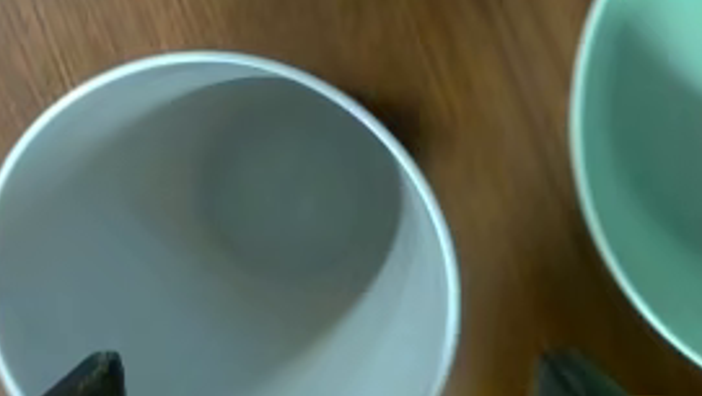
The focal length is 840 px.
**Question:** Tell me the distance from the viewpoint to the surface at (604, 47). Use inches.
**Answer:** 7.8 in

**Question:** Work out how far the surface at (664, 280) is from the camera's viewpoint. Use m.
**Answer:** 0.191 m

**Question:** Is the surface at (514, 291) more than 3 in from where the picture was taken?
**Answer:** yes

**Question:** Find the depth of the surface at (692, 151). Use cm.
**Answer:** 20.7 cm

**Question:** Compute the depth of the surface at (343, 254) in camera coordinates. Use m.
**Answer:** 0.218 m

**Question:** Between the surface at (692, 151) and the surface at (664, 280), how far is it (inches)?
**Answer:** 1.5 in

